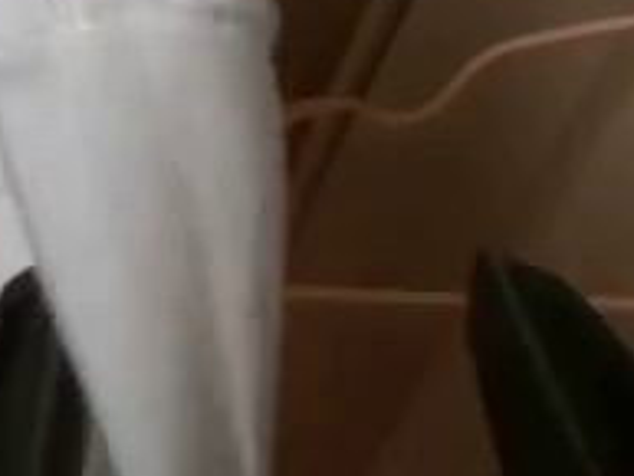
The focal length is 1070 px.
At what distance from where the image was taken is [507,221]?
77.7 cm

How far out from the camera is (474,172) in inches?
31.00

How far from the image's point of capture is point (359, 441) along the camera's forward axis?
947 millimetres

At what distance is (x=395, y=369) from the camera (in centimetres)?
89.7

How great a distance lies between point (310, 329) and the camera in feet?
3.063

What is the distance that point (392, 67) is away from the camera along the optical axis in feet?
2.642

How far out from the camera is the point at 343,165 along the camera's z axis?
2.830 feet
